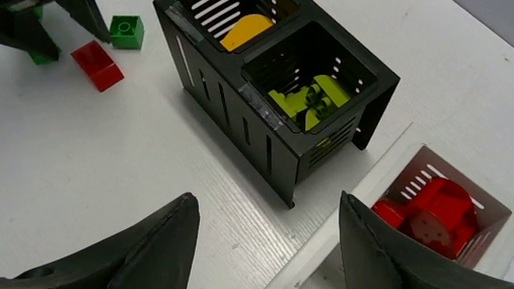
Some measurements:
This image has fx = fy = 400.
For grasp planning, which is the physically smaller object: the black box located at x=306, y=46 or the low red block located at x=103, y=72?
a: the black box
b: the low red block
b

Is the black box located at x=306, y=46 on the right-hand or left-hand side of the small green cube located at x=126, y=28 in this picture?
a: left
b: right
b

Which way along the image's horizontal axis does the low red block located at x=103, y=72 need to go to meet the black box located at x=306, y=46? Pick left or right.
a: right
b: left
a

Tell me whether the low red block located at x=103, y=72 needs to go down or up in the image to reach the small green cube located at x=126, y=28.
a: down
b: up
b

